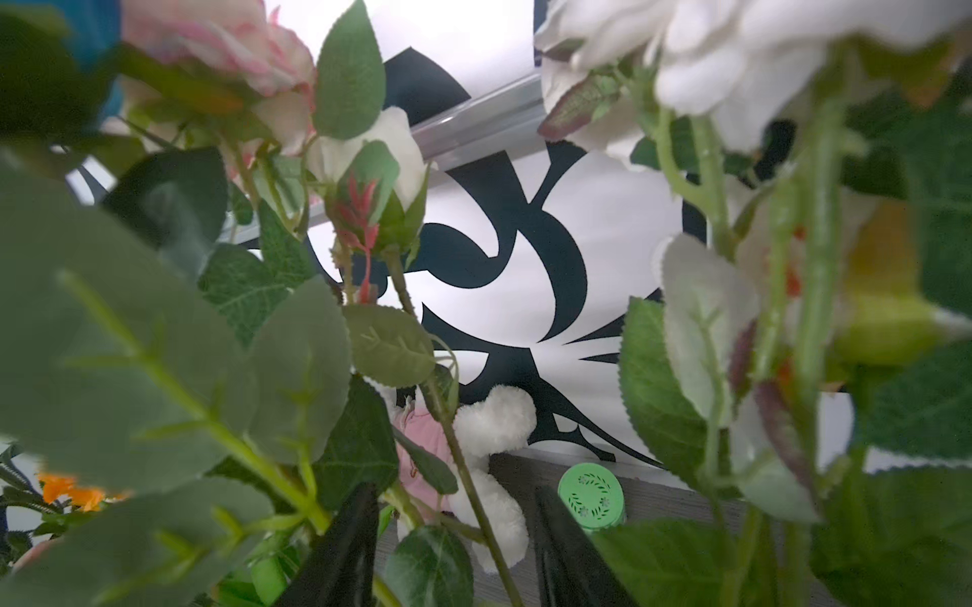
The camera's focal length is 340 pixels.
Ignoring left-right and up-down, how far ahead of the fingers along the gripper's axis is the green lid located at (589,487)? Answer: Roughly 7.3 inches
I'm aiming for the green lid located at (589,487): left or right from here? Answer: Right
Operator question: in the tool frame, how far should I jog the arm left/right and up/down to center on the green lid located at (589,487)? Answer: Right by 5.1 inches / down by 9.5 inches
